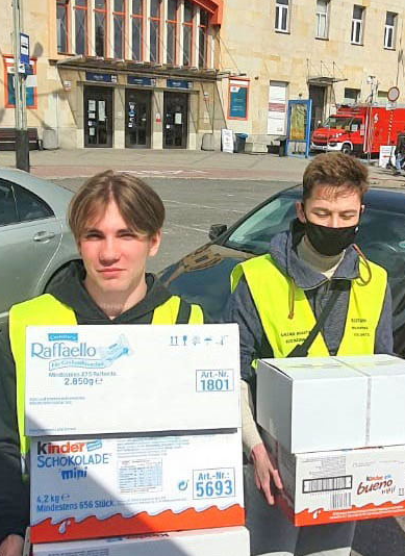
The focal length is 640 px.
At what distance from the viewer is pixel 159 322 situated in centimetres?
167

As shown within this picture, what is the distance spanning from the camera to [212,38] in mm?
31303

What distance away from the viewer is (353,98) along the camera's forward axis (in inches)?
1446

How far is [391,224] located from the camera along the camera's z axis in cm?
498

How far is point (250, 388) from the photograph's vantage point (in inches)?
83.1

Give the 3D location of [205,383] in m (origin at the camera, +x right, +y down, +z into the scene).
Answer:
(0.01, 0.25, 1.53)

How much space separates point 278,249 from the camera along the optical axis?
218 centimetres

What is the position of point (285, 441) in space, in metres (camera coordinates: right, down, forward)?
(0.23, 0.46, 1.78)

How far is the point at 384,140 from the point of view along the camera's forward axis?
1231 inches

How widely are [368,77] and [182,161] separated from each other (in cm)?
1627

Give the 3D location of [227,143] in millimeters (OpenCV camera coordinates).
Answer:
(1215, -6487, 31121)

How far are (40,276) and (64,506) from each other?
4.52m

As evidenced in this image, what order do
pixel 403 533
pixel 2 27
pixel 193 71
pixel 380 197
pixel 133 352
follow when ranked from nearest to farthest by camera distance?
pixel 133 352 < pixel 403 533 < pixel 380 197 < pixel 2 27 < pixel 193 71

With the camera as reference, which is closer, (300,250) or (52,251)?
(300,250)

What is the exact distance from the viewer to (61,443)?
1440 mm

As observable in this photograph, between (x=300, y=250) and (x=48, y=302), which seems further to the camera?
(x=300, y=250)

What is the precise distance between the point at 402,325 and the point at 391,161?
2646 cm

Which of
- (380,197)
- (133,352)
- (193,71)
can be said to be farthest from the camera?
(193,71)

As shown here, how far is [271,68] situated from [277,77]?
2.06 ft

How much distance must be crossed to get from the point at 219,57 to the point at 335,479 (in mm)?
31605

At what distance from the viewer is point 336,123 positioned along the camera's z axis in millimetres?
32308

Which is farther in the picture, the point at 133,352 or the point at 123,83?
the point at 123,83

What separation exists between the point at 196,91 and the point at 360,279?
30.4m
